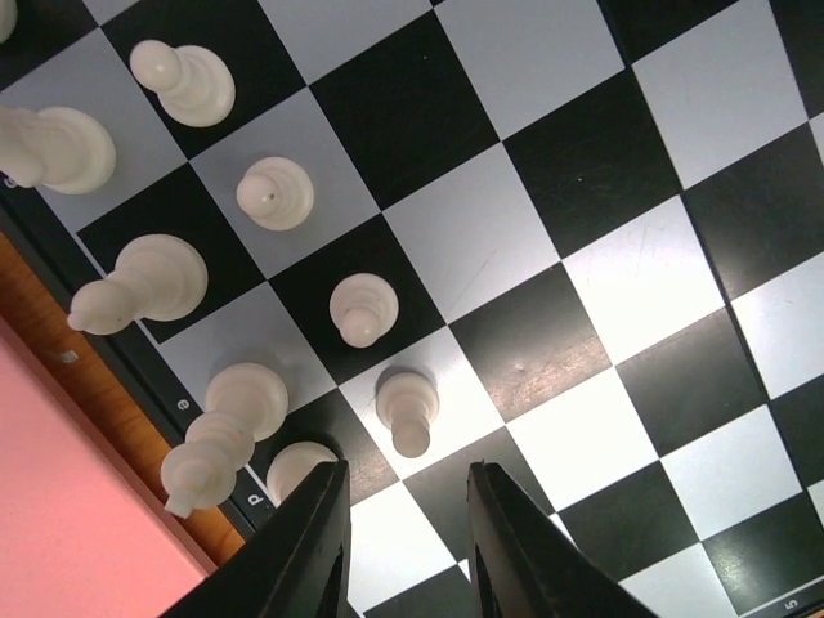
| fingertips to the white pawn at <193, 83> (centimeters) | 8.9 |
